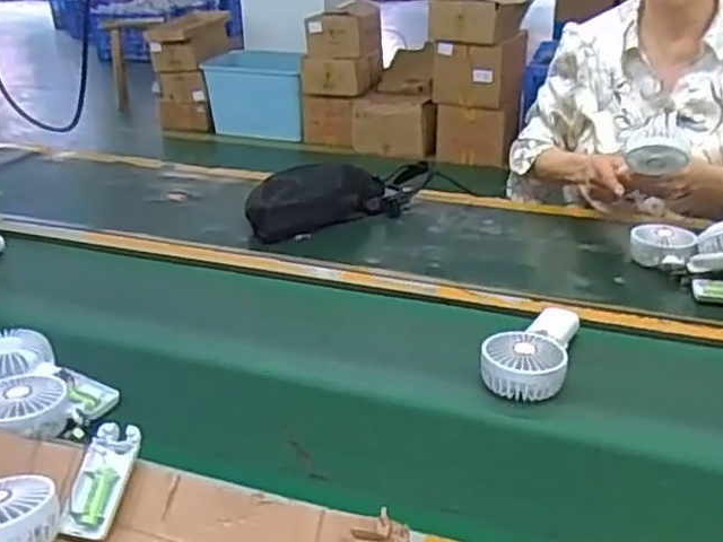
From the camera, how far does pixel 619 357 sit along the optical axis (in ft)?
2.74

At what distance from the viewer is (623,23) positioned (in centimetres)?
127.3

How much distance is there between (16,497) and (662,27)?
3.776 feet

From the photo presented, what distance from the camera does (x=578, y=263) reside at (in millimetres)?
1131

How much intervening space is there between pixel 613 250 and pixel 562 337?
14.01 inches

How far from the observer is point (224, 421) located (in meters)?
0.76

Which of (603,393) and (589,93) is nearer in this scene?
(603,393)

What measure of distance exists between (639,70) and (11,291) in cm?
104.6

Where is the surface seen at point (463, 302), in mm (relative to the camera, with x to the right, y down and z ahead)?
(130, 40, 958)

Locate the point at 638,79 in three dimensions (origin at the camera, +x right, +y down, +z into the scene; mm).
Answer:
(466, -322, 1264)

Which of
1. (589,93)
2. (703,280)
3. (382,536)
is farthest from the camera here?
(589,93)

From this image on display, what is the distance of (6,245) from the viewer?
1.16 m

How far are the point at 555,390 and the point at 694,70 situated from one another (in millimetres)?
713

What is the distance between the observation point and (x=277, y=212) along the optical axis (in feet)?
3.76

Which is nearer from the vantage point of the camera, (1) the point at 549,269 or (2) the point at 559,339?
(2) the point at 559,339

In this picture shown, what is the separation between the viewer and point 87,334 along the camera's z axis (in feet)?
3.07

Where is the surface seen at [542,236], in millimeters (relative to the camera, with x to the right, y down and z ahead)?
(282, -53, 1167)

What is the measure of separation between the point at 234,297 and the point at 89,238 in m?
0.34

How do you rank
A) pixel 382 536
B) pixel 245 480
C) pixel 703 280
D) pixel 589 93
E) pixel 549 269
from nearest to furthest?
1. pixel 382 536
2. pixel 245 480
3. pixel 703 280
4. pixel 549 269
5. pixel 589 93

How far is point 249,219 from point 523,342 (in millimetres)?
553

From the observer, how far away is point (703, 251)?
103.8 centimetres

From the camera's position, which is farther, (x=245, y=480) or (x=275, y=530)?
(x=245, y=480)

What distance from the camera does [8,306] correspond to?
1016mm
